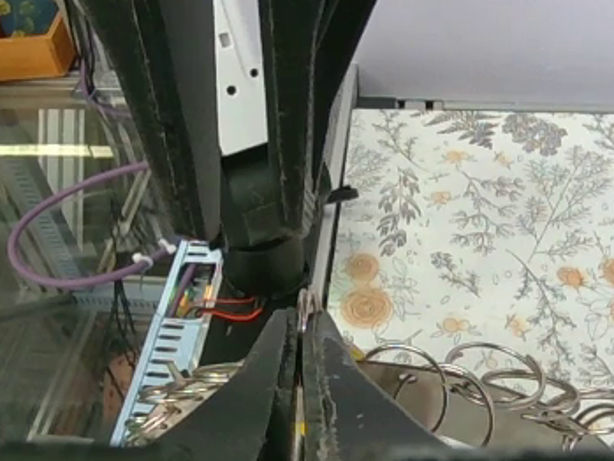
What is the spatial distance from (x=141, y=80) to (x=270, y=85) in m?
0.023

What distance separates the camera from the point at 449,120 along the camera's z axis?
2.244 feet

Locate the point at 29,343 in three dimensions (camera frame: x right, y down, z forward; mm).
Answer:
(-217, 88, 534)

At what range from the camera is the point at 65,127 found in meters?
0.728

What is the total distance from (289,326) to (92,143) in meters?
0.622

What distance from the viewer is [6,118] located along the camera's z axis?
0.745 m

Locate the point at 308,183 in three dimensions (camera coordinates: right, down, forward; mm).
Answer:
(0, -9, 136)

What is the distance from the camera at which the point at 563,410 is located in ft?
1.496

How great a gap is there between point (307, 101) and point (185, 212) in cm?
3.5

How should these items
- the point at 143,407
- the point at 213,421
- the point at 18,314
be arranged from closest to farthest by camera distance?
the point at 213,421
the point at 143,407
the point at 18,314

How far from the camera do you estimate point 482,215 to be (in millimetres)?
591

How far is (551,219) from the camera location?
582 millimetres

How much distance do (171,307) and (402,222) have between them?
0.674 feet

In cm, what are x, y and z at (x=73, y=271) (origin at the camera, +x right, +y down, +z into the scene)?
(-19.8, 3.5, 58.3)

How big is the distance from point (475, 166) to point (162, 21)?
544mm

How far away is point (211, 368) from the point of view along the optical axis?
0.496m

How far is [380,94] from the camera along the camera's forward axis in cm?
77.4

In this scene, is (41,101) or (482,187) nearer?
(482,187)

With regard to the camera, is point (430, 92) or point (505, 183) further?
point (430, 92)

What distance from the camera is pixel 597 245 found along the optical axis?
55.8cm

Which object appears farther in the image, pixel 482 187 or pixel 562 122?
pixel 562 122

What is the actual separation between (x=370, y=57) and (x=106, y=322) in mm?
400

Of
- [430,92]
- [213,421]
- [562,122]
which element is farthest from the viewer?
[430,92]
